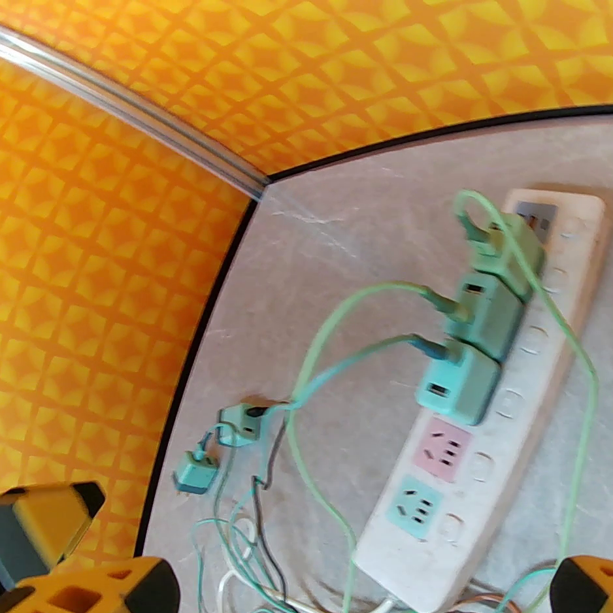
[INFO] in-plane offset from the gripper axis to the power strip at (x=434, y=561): right: 4.9 cm, down: 14.0 cm
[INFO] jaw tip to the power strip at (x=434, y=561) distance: 18.2 cm
